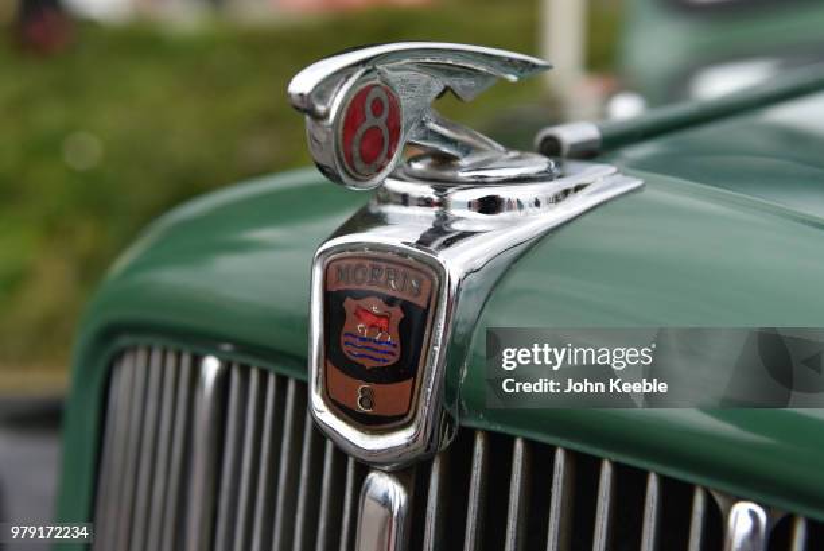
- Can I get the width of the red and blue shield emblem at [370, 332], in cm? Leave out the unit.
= 2.7
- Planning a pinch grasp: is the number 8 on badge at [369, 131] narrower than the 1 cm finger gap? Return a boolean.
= False
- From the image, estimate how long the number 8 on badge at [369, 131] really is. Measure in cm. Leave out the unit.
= 3.7
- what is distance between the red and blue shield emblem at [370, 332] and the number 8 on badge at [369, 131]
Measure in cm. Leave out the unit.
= 7.7
